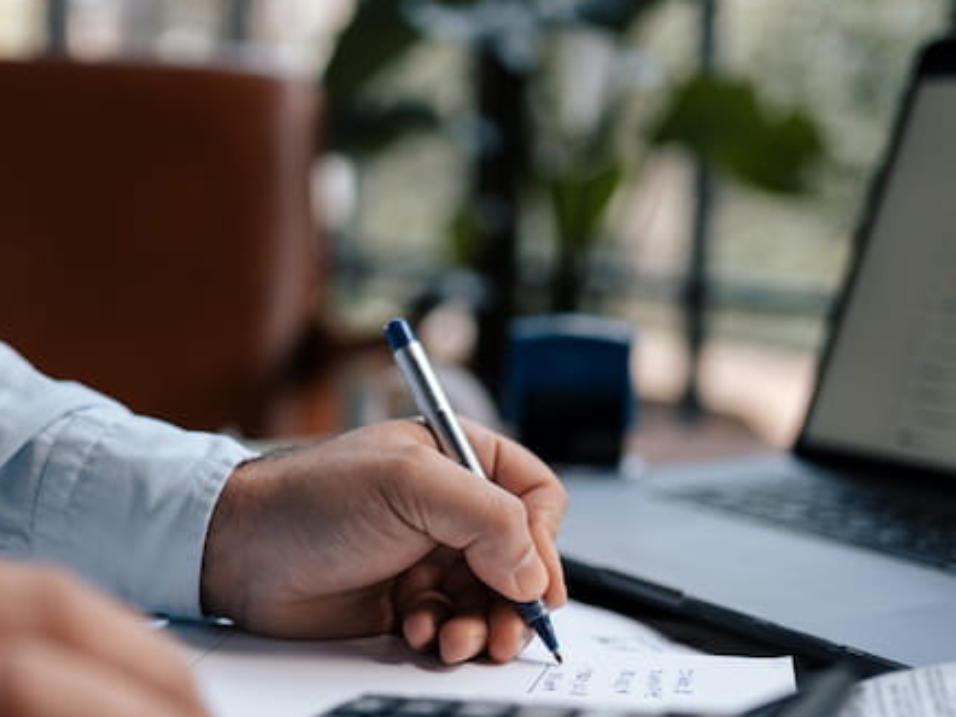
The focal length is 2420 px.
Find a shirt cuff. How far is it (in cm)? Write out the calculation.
Location: (132, 504)
Edges: (75, 414), (201, 614)
Span in pixels = √((201 - 75)² + (614 - 414)²) = 236 px
Actual span ≈ 8.4 cm
Distance = focal length · actual span / span in pixels = 2420 · 8.4 / 236 = 86.1 cm
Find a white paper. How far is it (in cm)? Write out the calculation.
Location: (528, 676)
Edges: (198, 676), (792, 671)
Span in pixels = √((792 - 198)² + (676 - 671)²) = 594 px
Actual span ≈ 19.0 cm
Distance = focal length · actual span / span in pixels = 2420 · 19.0 / 594 = 77.4 cm
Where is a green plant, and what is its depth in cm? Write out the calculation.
Location: (579, 36)
Edges: (354, 9), (812, 115)
Span in pixels = √((812 - 354)² + (115 - 9)²) = 470 px
Actual span ≈ 40.2 cm
Distance = focal length · actual span / span in pixels = 2420 · 40.2 / 470 = 207.0 cm
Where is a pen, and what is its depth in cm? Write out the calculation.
Location: (451, 443)
Edges: (390, 320), (561, 658)
Span in pixels = √((561 - 390)² + (658 - 320)²) = 379 px
Actual span ≈ 13.6 cm
Distance = focal length · actual span / span in pixels = 2420 · 13.6 / 379 = 86.8 cm
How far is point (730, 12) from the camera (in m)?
2.56
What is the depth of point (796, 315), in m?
2.58
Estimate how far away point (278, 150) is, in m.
1.79
